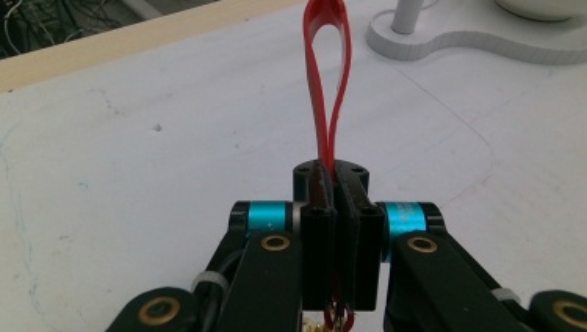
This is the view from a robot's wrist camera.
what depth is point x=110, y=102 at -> 0.250 m
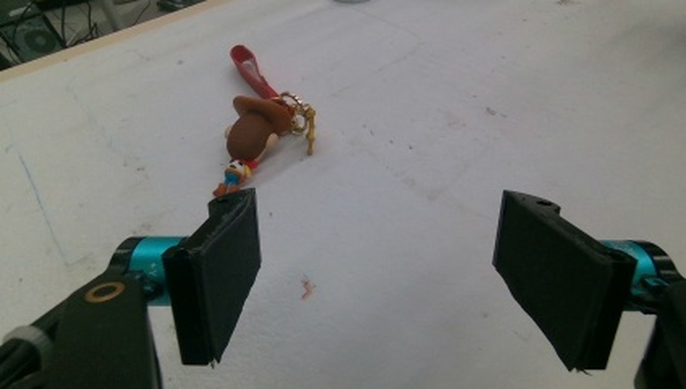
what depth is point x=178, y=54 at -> 0.343 m
